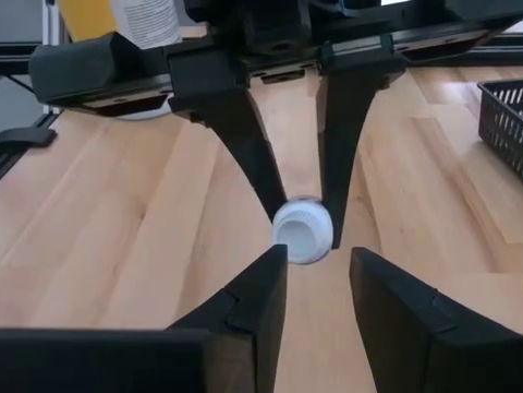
Can you estimate how wide the cap actually is?
(a) 2.1 cm (b) 3.3 cm (c) 5.0 cm
(a)
